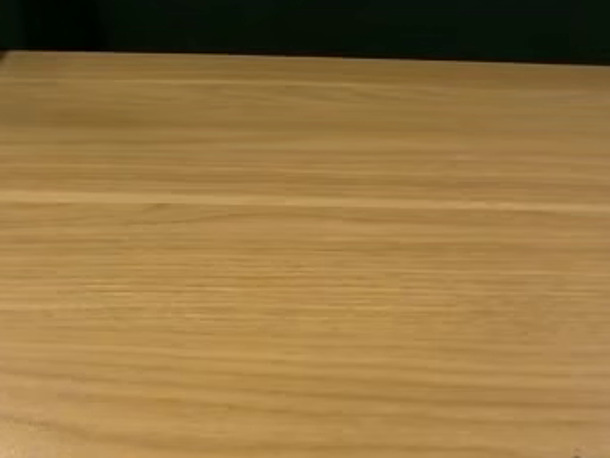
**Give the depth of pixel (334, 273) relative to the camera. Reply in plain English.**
About 14.5 inches from the camera.

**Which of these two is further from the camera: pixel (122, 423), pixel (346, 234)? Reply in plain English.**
The farther one is pixel (346, 234).

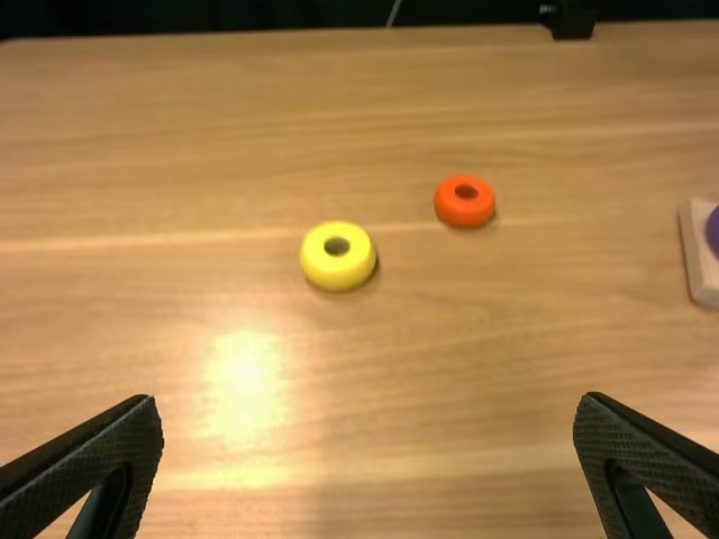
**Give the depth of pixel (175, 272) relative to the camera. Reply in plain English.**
About 11.5 inches from the camera.

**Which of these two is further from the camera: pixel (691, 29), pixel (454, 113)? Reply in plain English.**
The farther one is pixel (691, 29).

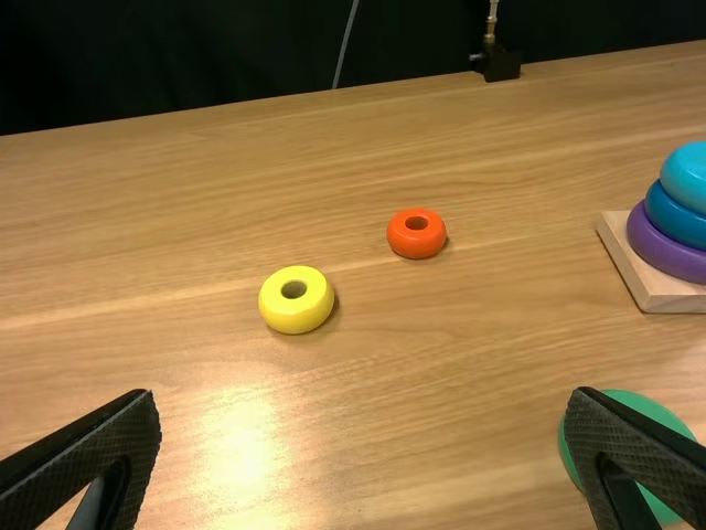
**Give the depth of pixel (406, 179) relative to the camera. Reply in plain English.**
About 15.7 inches from the camera.

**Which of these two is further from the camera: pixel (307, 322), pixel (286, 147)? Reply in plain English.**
The farther one is pixel (286, 147).

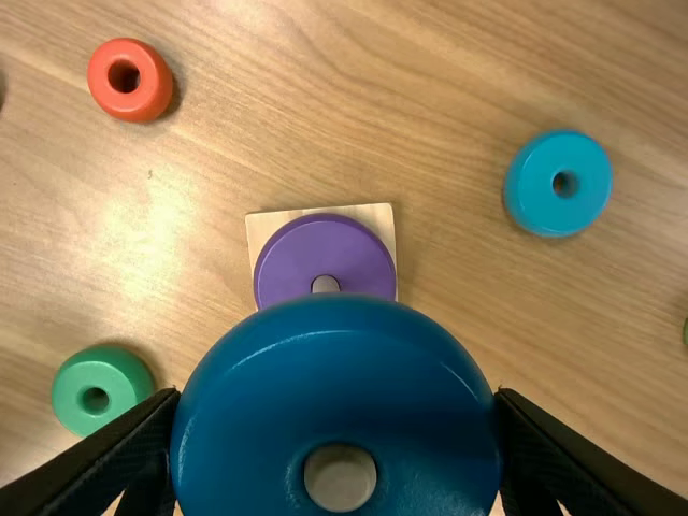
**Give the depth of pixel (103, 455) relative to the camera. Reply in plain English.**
About 2.4 inches from the camera.

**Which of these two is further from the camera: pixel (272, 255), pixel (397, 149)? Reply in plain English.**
The farther one is pixel (397, 149).

